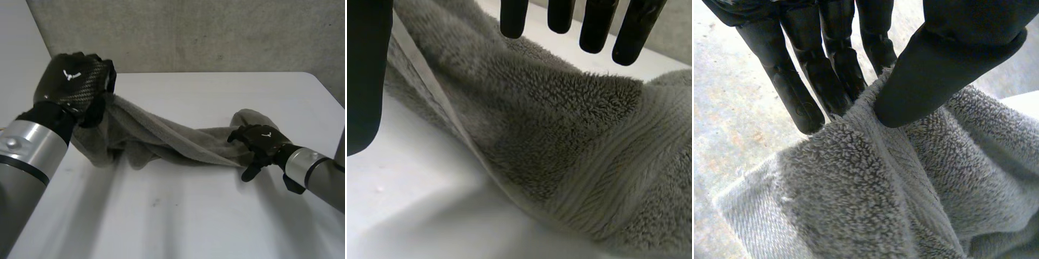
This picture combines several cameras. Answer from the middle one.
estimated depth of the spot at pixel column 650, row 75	46.4 cm
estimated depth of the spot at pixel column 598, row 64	45.0 cm
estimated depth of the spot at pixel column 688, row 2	56.1 cm
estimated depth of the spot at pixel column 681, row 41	59.0 cm
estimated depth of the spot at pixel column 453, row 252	19.2 cm
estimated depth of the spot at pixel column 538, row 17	63.3 cm
